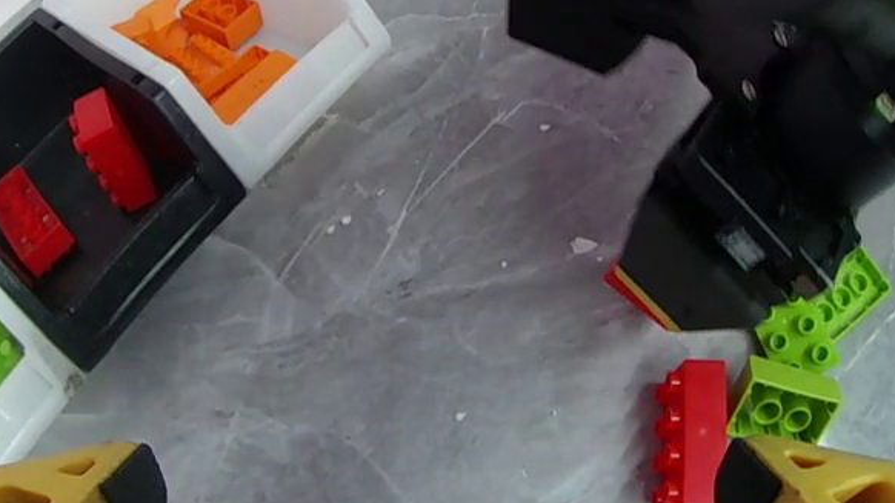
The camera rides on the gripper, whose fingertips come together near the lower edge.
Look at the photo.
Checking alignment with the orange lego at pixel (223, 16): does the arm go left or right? left
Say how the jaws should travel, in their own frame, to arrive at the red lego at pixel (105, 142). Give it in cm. 16.6 to the left, then 3.5 down, then 20.1 forward
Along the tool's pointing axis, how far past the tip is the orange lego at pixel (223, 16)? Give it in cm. 33.9
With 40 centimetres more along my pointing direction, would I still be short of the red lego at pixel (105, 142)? no
